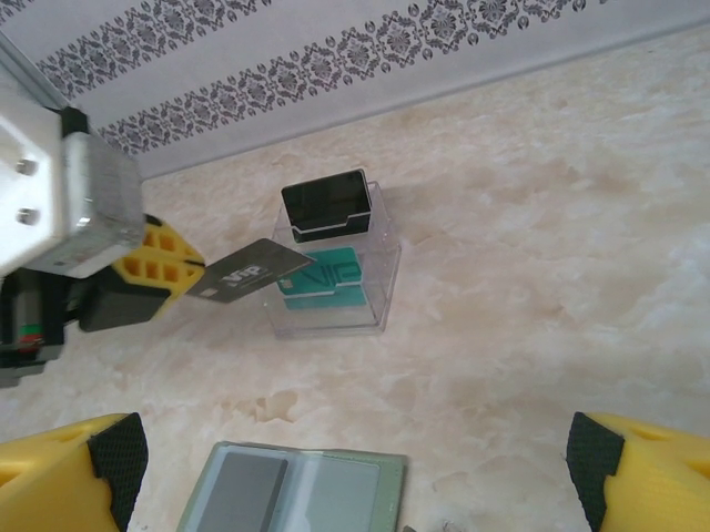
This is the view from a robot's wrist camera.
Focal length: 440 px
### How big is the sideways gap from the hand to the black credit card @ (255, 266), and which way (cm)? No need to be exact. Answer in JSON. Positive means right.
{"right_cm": -6}

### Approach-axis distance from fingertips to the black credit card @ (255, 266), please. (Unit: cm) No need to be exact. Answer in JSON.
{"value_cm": 18}

